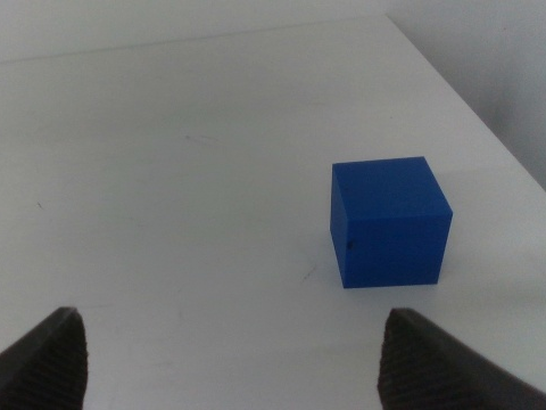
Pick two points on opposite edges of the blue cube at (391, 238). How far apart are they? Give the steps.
True size: about 6.9 cm
Endpoints: (388, 159), (394, 285)
Apparent size = sqrt((394 - 388)^2 + (285 - 159)^2) = 126 px
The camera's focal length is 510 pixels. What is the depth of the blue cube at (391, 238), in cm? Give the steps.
Depth = focal length * true size / apparent size = 510 * 6.9 / 126 = 27.9 cm
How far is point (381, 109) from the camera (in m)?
0.435
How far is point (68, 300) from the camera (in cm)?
30.8
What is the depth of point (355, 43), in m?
0.547
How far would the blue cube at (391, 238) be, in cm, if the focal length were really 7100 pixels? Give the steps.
Depth = focal length * true size / apparent size = 7100 * 6.9 / 126 = 388.8 cm
